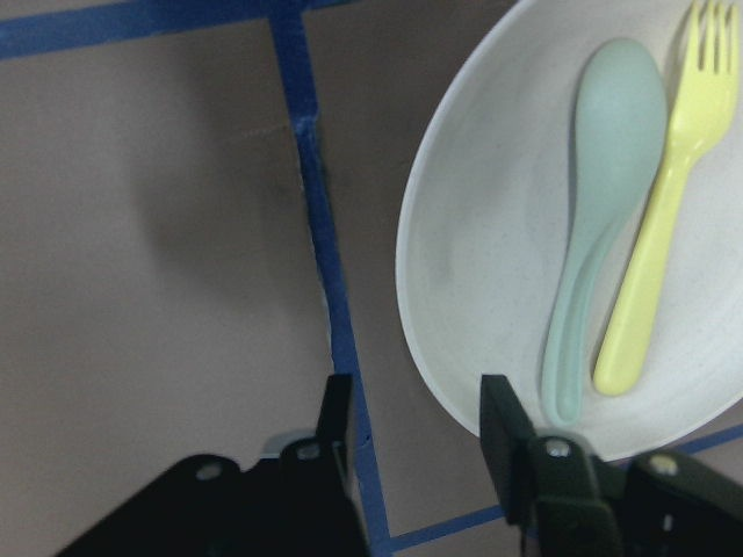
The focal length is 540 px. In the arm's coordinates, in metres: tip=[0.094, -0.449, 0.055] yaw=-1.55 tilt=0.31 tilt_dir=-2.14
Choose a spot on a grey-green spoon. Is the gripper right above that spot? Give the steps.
Grey-green spoon: at (620, 107)
Going straight down, the gripper lands at: (372, 320)
Gap right in the picture ≈ 0.088 m
Gap up in the picture ≈ 0.078 m
Picture right, in the arm's axes = (cos(yaw), sin(yaw)) = (cos(-1.55), sin(-1.55)) = (0.021, -1.000)
Picture up, in the arm's axes = (-sin(yaw), cos(yaw)) = (1.000, 0.021)
Move = gap right * picture right + gap up * picture up = 0.088 * (0.021, -1.000) + 0.078 * (1.000, 0.021) = (0.080, -0.086) m
Target = tip + move = (0.094, -0.449) + (0.080, -0.086) = (0.174, -0.535) m
Length of the move = sqrt(0.080^2 + (-0.086)^2) = 0.117 m
Lined up (within 0.02 m)? 0.117 >= 0.02, so no
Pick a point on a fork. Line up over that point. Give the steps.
Fork: at (702, 113)
Going straight down, the gripper lands at: (372, 320)
Gap right in the picture ≈ 0.120 m
Gap up in the picture ≈ 0.076 m
Picture right, in the arm's axes = (cos(yaw), sin(yaw)) = (cos(-1.55), sin(-1.55)) = (0.021, -1.000)
Picture up, in the arm's axes = (-sin(yaw), cos(yaw)) = (1.000, 0.021)
Move = gap right * picture right + gap up * picture up = 0.120 * (0.021, -1.000) + 0.076 * (1.000, 0.021) = (0.079, -0.118) m
Target = tip + move = (0.094, -0.449) + (0.079, -0.118) = (0.173, -0.567) m
Length of the move = sqrt(0.079^2 + (-0.118)^2) = 0.142 m
Lined up before moving (within 0.02 m)? 0.142 >= 0.02, so no
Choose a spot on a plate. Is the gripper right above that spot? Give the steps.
Plate: at (483, 229)
Going straight down, the gripper lands at: (372, 320)
Gap right in the picture ≈ 0.045 m
Gap up in the picture ≈ 0.033 m
Picture right, in the arm's axes = (cos(yaw), sin(yaw)) = (cos(-1.55), sin(-1.55)) = (0.021, -1.000)
Picture up, in the arm's axes = (-sin(yaw), cos(yaw)) = (1.000, 0.021)
Move = gap right * picture right + gap up * picture up = 0.045 * (0.021, -1.000) + 0.033 * (1.000, 0.021) = (0.034, -0.044) m
Target = tip + move = (0.094, -0.449) + (0.034, -0.044) = (0.128, -0.493) m
Length of the move = sqrt(0.034^2 + (-0.044)^2) = 0.056 m
Lined up (within 0.02 m)? 0.056 >= 0.02, so no
